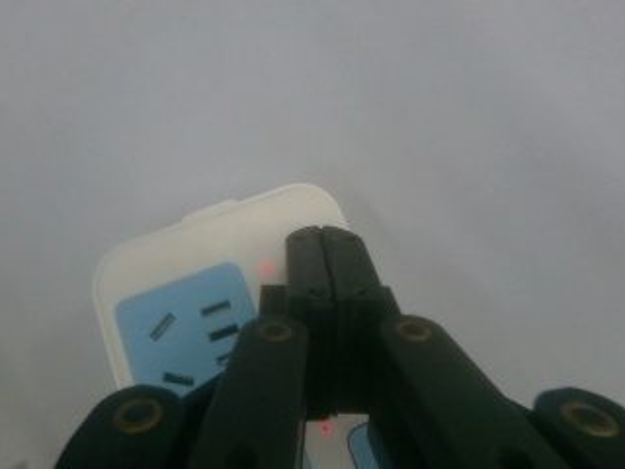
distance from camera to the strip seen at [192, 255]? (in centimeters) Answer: approx. 11.3 cm
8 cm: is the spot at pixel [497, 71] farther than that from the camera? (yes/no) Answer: yes
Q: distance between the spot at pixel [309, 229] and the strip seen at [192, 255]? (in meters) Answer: approx. 0.032 m
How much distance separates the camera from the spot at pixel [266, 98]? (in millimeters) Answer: approx. 156 mm
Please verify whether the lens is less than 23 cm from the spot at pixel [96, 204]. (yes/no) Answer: yes
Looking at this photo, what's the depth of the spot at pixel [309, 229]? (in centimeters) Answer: approx. 11.1 cm
